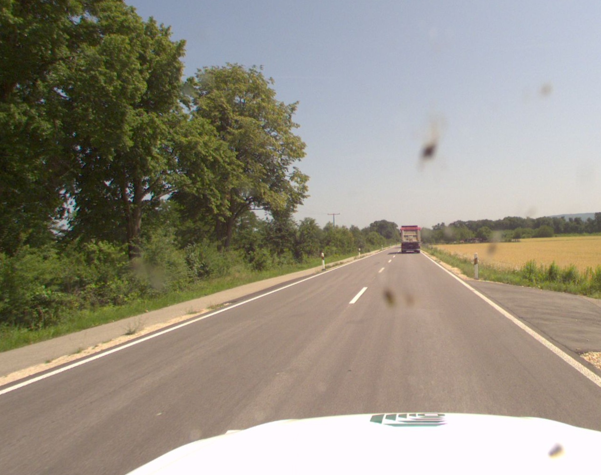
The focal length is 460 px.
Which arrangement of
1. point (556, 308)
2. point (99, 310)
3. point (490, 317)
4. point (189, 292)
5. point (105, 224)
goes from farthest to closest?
point (105, 224) > point (189, 292) > point (99, 310) > point (556, 308) > point (490, 317)

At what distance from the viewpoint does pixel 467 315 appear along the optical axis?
8.82 m

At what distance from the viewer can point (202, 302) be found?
16.9 metres

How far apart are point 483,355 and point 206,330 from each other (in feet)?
18.4

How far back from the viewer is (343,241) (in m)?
69.1

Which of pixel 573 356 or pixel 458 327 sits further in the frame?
pixel 458 327

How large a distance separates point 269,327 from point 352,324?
1.56m

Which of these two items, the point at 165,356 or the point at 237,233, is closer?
the point at 165,356

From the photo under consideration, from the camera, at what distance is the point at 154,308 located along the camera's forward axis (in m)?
16.3

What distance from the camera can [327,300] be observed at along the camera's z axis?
42.1 feet

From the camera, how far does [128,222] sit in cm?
2826

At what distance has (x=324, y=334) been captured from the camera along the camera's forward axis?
7.70m

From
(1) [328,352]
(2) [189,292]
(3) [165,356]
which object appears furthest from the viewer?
(2) [189,292]

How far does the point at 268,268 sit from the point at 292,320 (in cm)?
2292

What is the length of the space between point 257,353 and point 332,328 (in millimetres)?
1775

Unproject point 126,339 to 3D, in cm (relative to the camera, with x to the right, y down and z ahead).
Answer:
(-325, 198, 996)

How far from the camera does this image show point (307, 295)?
14335 millimetres

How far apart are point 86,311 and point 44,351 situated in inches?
207

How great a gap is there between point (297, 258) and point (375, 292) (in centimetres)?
2758

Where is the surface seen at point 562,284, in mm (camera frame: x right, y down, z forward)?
(8637, 1530, 13692)

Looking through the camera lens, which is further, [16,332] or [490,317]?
[16,332]

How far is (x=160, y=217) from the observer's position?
30.3 metres

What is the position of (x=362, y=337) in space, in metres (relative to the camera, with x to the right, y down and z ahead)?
(1.02, 1.58, 7.28)
